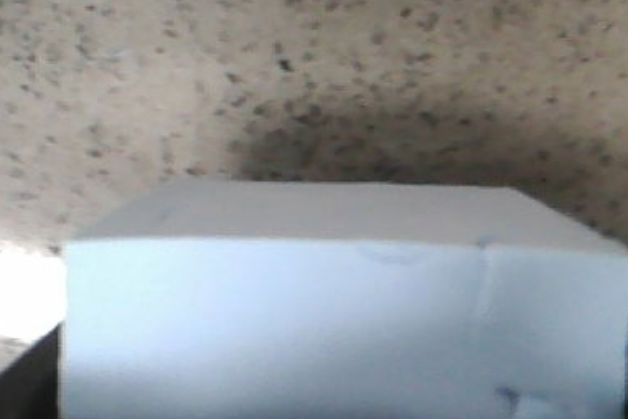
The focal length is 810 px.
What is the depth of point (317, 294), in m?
0.086
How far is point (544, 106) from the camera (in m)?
0.172
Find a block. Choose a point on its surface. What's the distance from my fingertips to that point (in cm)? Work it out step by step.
Where the fingertips would meet: at (336, 352), depth: about 11.7 cm
Block: at (309, 363), depth: about 8.6 cm
Forward = object depth - fingertip depth = 8.6 - 11.7 = -3.1 cm
Right of the fingertips: about -0.4 cm
Down from the fingertips: about -0.7 cm
Distance = sqrt(forward^2 + right^2 + down^2) = sqrt((-3.1)^2 + (-0.4)^2 + (-0.7)^2) = 3.2 cm
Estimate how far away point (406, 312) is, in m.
0.086
